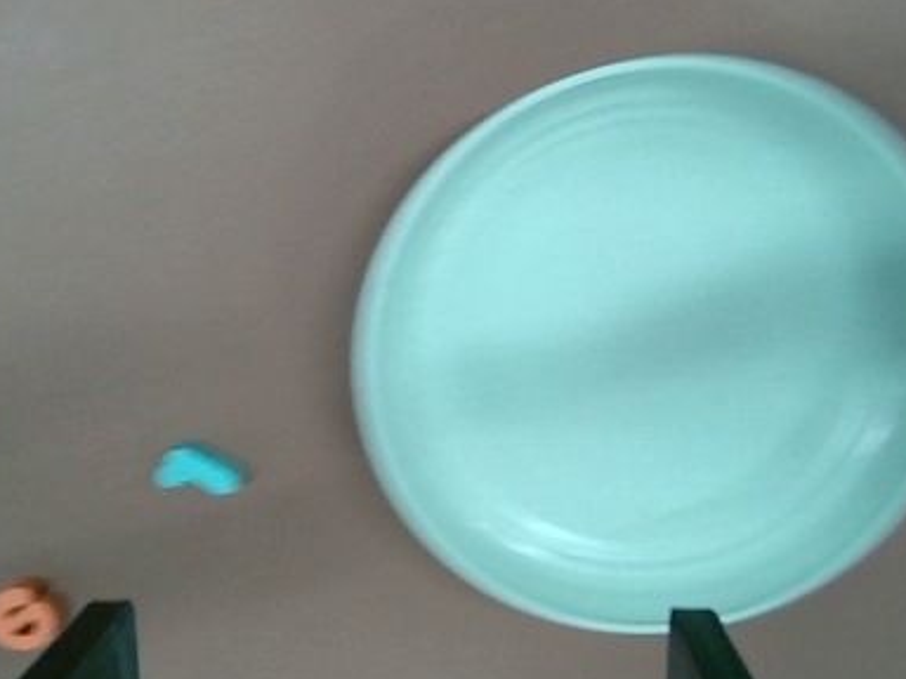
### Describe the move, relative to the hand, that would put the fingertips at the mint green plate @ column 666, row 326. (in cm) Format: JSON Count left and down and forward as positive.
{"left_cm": -8, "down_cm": -3, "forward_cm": 16}

